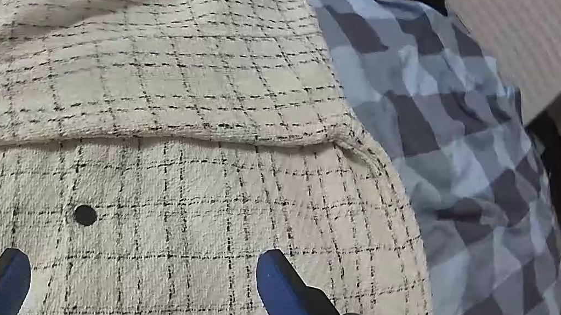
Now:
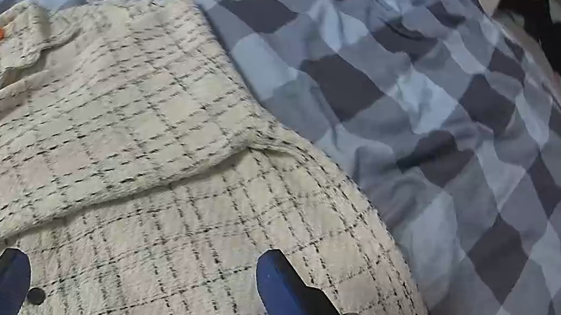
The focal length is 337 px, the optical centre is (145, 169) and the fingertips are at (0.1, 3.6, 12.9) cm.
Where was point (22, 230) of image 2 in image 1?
[90, 136]
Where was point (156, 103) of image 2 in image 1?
[260, 66]
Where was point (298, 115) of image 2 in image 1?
[376, 133]
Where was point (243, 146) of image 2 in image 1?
[333, 139]
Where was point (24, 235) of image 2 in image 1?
[90, 143]
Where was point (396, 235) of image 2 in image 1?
[429, 269]
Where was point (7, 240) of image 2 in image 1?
[67, 142]
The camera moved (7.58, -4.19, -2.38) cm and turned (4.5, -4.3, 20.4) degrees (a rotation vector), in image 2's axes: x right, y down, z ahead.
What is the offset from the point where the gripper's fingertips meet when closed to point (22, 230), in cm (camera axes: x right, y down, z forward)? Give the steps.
In image 1: (90, 136)
Lens distortion: too large to triangulate
Depth ≈ 25.6 cm
Right of the camera ≈ -10.0 cm
Down from the camera ≈ 5.0 cm
From the fingertips = (right, down, depth) − fingertips = (-10.0, 5.0, 25.6) − (0.1, 3.6, 12.9) = (-10.1, 1.4, 12.7) cm
Would the fingertips close on that exact spot? no
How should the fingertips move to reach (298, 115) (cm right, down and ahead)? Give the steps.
In image 1: (376, 133)
Lens distortion: too large to triangulate
Depth ≈ 26.9 cm
Right of the camera ≈ 13.3 cm
Down from the camera ≈ -4.7 cm
From the fingertips = (right, down, depth) − fingertips = (13.3, -4.7, 26.9) − (0.1, 3.6, 12.9) = (13.2, -8.3, 14.0) cm
Would the fingertips close on that exact spot? no
